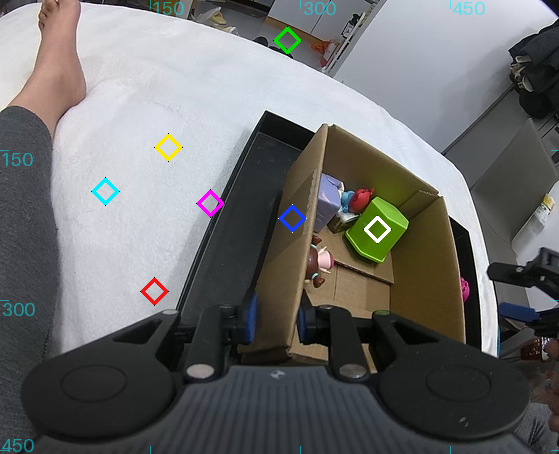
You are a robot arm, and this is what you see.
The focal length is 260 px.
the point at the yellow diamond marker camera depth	25.3 cm.
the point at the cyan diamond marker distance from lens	20.1 cm.
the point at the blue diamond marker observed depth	18.0 cm.
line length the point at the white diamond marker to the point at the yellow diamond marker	23.2 cm.
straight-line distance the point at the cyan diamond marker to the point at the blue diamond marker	17.4 cm.
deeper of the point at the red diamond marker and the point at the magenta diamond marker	The point at the magenta diamond marker.
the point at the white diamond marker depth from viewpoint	23.5 cm.
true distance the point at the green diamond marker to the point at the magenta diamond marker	225.1 cm.
